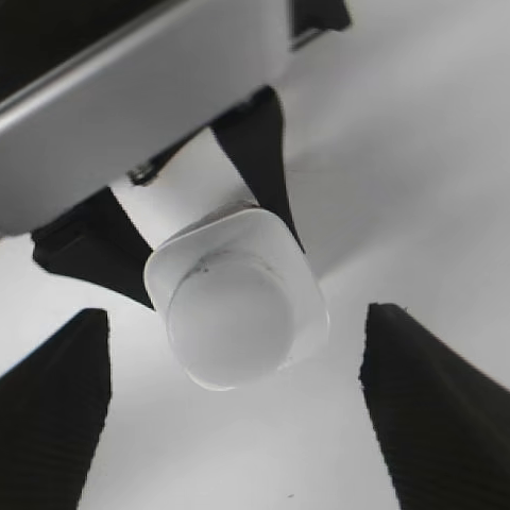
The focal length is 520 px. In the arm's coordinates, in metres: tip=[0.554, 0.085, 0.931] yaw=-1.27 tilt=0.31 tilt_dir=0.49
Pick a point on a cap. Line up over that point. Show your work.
Cap: at (227, 324)
Where the gripper would land: (245, 305)
Gap right in the picture ≈ -0.005 m
Gap up in the picture ≈ -0.006 m
Picture right, in the arm's axes = (cos(yaw), sin(yaw)) = (cos(-1.27), sin(-1.27)) = (0.296, -0.955)
Picture up, in the arm's axes = (-sin(yaw), cos(yaw)) = (0.955, 0.296)
Move = gap right * picture right + gap up * picture up = -0.005 * (0.296, -0.955) + (-0.006) * (0.955, 0.296) = (-0.007, 0.003) m
Target = tip + move = (0.554, 0.085) + (-0.007, 0.003) = (0.547, 0.088) m
Length of the move = sqrt((-0.007)^2 + 0.003^2) = 0.008 m
Lined up already (within 0.02 m)? 0.008 < 0.02, so yes
